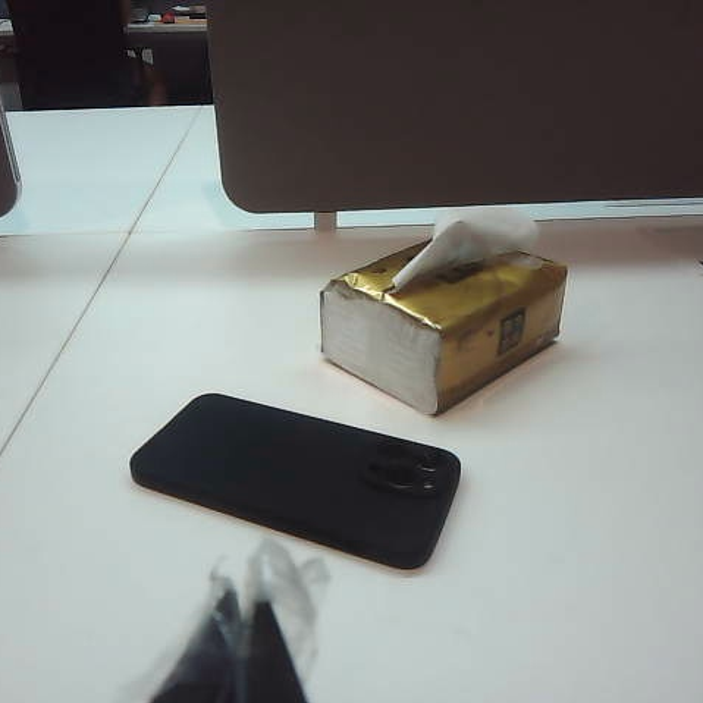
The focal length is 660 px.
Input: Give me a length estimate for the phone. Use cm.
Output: 16.1 cm
